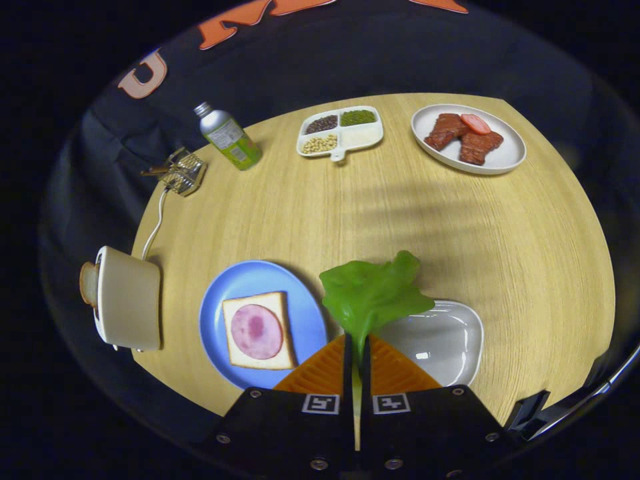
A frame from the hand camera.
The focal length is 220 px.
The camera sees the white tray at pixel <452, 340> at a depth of 17.2 cm.
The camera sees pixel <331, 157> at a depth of 32.0 cm.
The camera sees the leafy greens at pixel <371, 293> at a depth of 15.4 cm.
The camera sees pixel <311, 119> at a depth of 41.3 cm.
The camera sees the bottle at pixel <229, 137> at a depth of 33.3 cm.
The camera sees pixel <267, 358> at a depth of 22.6 cm.
